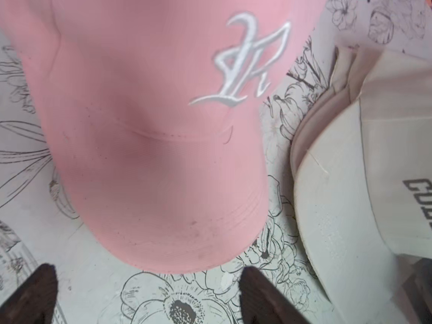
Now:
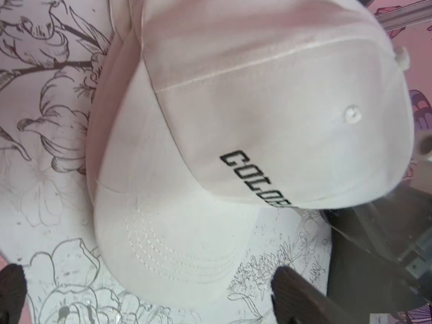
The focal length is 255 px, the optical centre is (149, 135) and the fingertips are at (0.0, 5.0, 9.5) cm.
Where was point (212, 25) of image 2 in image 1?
[428, 91]
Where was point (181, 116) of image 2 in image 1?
[378, 143]
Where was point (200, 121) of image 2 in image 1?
[396, 150]
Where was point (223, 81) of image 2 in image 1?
[429, 123]
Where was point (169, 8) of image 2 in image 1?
[391, 77]
